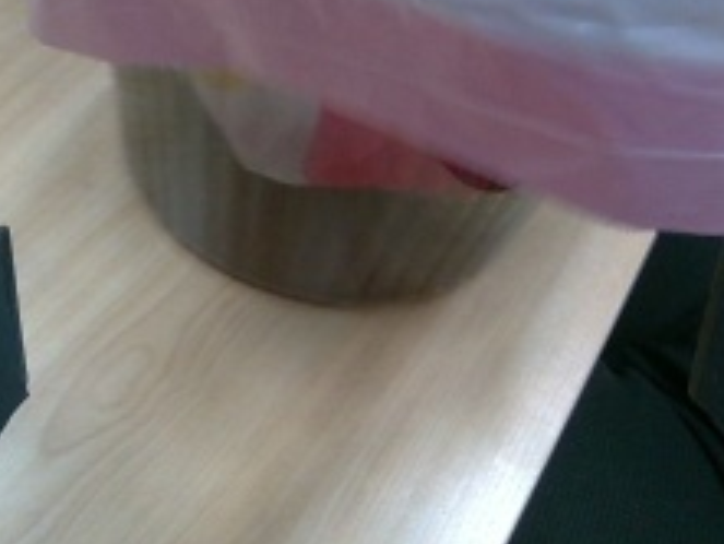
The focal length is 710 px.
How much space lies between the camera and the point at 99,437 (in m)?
0.208

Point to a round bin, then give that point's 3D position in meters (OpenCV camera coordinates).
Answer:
(319, 227), at (-0.013, -0.014, 0.217)

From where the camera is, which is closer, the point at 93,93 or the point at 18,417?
the point at 18,417

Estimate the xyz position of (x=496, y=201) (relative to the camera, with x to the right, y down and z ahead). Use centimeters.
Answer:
(4.1, -2.2, 22.2)

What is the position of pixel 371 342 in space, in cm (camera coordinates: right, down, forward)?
(0.3, 2.4, 24.8)

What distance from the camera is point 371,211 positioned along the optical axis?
211 millimetres

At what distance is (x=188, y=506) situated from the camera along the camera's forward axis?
20.4 centimetres

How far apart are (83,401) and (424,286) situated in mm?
120

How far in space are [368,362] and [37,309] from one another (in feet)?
0.364

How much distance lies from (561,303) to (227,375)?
129 millimetres

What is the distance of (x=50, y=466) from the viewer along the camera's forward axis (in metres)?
0.200

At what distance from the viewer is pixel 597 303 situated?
0.281 metres

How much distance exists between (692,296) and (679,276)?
1.2 cm

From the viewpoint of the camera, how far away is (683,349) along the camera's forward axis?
363mm

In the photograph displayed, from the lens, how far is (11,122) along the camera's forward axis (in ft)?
0.869

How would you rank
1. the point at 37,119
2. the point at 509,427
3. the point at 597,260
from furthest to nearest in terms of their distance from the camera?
1. the point at 597,260
2. the point at 37,119
3. the point at 509,427

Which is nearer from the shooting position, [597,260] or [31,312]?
[31,312]

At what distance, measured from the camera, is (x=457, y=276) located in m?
0.262
